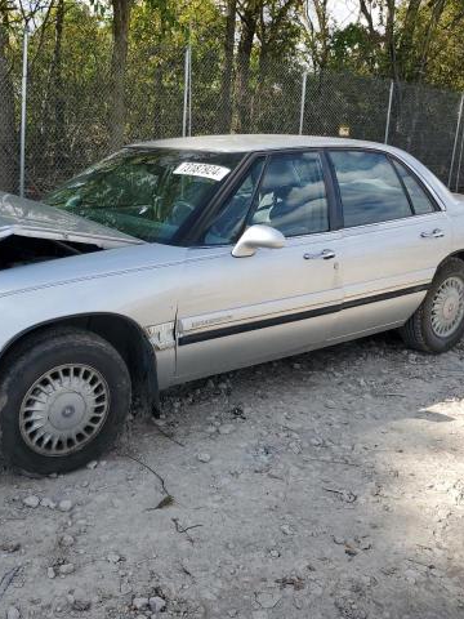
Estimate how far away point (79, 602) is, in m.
2.584
